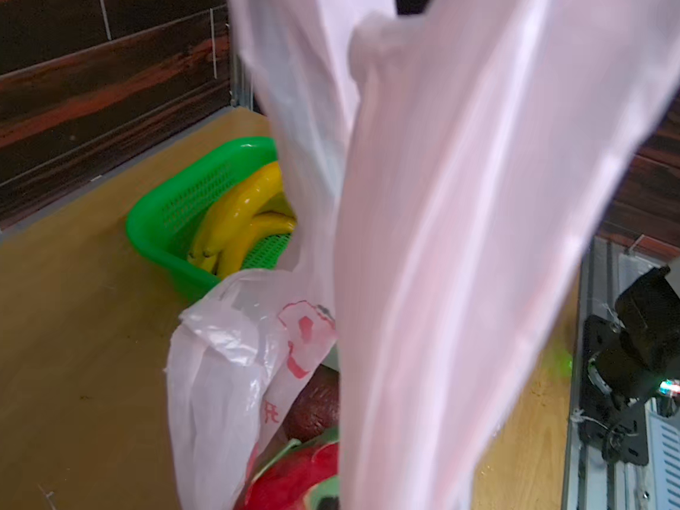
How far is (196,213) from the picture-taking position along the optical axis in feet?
1.672

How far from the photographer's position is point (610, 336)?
1.738 feet

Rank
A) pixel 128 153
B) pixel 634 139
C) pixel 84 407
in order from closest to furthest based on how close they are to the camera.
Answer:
pixel 634 139, pixel 84 407, pixel 128 153

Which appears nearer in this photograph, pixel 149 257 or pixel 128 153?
pixel 149 257

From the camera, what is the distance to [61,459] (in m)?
0.340

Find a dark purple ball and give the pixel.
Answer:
[313,413]

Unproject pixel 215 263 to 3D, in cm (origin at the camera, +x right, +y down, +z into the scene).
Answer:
(-14.1, 1.1, 45.7)

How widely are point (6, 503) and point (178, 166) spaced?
473 millimetres

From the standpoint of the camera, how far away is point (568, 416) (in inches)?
17.76

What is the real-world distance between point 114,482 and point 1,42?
1.489 ft

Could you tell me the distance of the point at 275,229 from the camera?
1.832 ft

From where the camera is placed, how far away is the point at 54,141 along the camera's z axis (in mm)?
555

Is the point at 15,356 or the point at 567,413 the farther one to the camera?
the point at 567,413

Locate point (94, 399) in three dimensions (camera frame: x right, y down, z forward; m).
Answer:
(-0.239, 0.133, 0.381)

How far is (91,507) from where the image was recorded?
31.8 cm

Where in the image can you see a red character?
(271, 409)

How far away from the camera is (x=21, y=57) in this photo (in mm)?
483

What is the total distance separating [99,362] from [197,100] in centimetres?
52.3

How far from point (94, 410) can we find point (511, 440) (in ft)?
1.405
